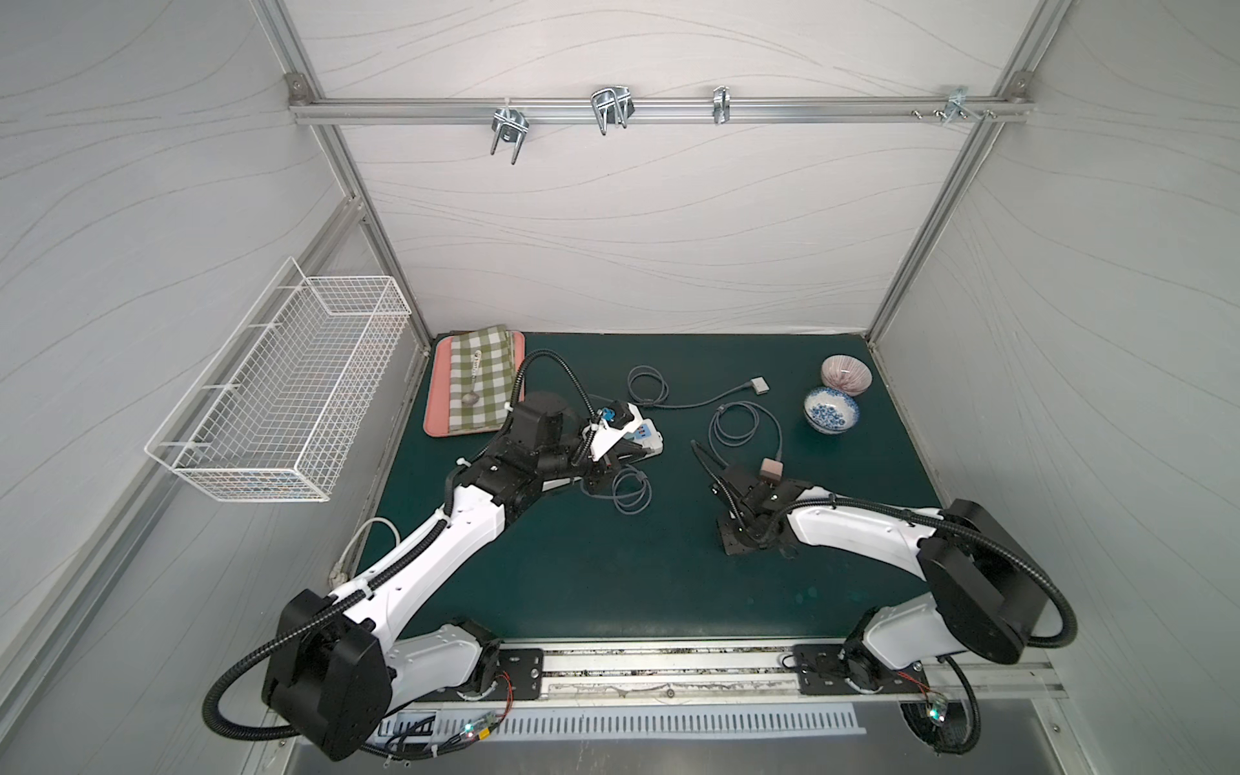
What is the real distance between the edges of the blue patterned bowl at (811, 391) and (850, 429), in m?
0.115
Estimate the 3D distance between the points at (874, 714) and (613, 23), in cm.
114.7
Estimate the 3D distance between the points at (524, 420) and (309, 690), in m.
0.321
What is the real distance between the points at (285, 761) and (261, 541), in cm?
31.6
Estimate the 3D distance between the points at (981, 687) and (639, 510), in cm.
61.0
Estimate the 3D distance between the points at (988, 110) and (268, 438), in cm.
125.1
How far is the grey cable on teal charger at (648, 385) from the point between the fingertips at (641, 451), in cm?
37.6
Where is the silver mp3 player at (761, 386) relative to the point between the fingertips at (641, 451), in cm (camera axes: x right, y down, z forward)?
28.9, -9.9, 36.2
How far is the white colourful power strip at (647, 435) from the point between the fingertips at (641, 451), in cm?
26.0
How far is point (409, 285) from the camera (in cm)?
112.9
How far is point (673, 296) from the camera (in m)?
1.197
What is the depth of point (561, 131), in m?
0.857
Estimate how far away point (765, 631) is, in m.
0.798
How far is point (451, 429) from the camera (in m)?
1.027
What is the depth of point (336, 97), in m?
0.813
